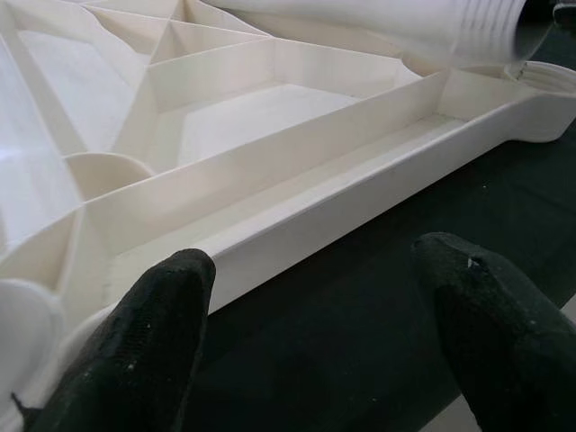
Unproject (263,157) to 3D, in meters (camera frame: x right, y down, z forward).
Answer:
(-0.016, -0.030, 0.187)

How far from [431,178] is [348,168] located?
47 millimetres

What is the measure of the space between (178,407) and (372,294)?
10.8 centimetres

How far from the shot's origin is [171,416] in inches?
2.67

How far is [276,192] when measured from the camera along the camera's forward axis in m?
0.20

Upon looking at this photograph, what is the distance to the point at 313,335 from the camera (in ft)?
0.49

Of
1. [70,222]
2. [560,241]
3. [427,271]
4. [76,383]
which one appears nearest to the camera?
[76,383]

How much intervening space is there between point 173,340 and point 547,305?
0.07 meters

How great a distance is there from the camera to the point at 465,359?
2.92 inches

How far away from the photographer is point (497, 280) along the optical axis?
7.0cm

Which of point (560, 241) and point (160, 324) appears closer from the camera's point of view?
point (160, 324)

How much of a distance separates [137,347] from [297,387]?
8.9cm

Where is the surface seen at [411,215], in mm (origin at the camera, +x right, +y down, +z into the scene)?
(62, 0, 197)

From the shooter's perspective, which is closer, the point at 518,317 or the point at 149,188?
the point at 518,317

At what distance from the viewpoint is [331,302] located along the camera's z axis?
0.16 m

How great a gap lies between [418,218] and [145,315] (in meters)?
0.16

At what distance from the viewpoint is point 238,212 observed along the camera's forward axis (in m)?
0.19

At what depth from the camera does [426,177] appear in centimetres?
19.9

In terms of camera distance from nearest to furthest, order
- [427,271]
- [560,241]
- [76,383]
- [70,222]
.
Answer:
[76,383], [427,271], [70,222], [560,241]

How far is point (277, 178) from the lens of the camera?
203mm

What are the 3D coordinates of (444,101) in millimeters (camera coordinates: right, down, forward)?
(107, -82, 263)

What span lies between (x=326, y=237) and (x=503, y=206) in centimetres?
11.0

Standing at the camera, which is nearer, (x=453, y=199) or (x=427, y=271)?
(x=427, y=271)
